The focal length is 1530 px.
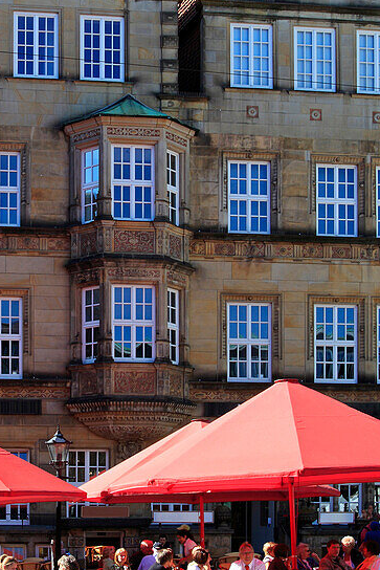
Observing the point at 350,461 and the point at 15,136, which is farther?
the point at 15,136

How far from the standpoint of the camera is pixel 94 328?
3476 centimetres

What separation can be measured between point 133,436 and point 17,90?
27.6 ft

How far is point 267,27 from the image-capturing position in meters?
36.9

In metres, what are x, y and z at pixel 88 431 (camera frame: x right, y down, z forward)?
(-2.31, 3.31, 34.84)

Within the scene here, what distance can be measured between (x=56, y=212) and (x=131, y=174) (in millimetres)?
1996

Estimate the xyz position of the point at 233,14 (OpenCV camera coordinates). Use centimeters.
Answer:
(106, -651, 3661)

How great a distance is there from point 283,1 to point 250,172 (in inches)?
167

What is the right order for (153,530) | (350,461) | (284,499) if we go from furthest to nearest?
(153,530) > (284,499) > (350,461)

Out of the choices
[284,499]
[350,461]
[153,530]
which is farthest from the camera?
[153,530]

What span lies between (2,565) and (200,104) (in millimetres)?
18354

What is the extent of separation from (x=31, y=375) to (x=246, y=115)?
26.3 ft

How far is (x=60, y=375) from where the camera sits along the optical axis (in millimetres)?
35027

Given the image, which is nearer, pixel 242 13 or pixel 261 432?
pixel 261 432

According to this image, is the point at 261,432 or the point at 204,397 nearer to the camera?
the point at 261,432

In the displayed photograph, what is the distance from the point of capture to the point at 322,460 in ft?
62.9

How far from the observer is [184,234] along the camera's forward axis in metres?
35.5

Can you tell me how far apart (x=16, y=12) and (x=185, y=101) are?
4516 mm

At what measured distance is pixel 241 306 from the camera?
36.3 m

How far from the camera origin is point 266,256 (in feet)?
119

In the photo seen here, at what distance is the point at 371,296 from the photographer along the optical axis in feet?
121

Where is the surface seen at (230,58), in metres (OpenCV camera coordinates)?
(0.99, -5.45, 36.63)

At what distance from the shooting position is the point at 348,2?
37.4 meters
